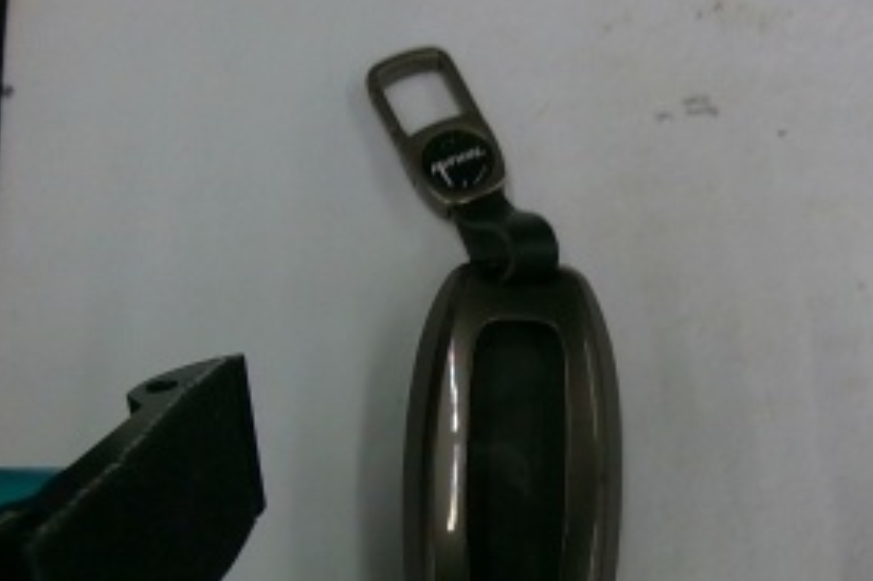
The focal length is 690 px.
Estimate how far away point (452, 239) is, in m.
0.156
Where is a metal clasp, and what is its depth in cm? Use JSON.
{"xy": [436, 128], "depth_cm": 15.8}
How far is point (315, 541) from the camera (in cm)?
13.8
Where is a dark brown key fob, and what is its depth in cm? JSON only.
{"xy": [512, 496], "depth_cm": 12.8}
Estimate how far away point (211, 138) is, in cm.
15.8
